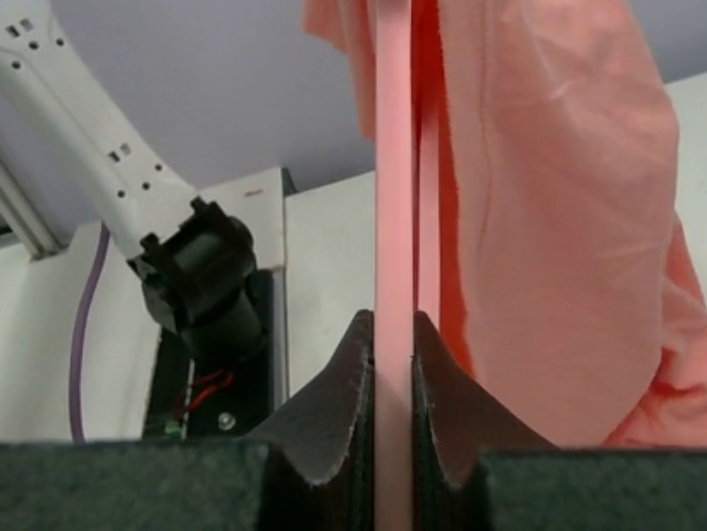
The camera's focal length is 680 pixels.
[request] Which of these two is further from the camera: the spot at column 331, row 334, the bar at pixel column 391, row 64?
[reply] the spot at column 331, row 334
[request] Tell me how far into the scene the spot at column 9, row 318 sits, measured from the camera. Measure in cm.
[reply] 75.8cm
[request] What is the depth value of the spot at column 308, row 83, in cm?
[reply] 77.4cm
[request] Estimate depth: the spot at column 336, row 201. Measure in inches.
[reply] 30.2in
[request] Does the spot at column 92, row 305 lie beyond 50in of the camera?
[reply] no
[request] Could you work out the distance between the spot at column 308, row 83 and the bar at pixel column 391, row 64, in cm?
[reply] 67.2cm
